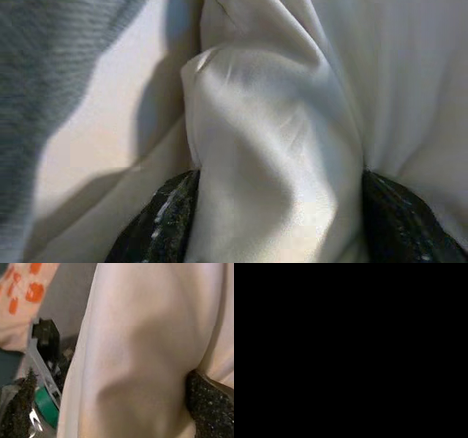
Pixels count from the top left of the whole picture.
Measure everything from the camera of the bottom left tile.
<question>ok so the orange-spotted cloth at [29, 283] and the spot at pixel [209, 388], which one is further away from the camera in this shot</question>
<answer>the orange-spotted cloth at [29, 283]</answer>
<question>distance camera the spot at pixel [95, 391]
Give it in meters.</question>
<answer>0.083 meters</answer>
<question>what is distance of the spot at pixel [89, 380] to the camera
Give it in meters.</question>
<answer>0.084 meters</answer>
